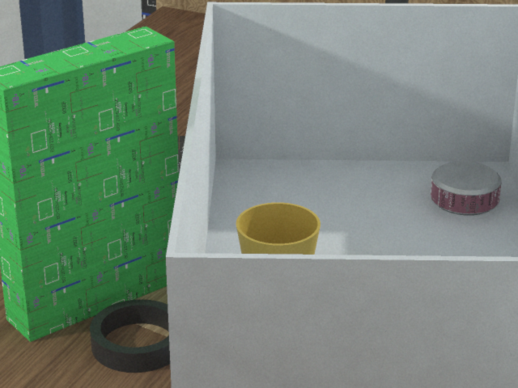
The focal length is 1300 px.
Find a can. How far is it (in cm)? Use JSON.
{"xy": [465, 187], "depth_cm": 157.9}
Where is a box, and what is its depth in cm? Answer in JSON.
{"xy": [86, 178], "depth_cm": 132.6}
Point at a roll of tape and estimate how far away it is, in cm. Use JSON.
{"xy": [130, 354], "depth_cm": 130.8}
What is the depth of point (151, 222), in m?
1.406
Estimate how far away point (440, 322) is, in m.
1.124
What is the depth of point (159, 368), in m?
1.325
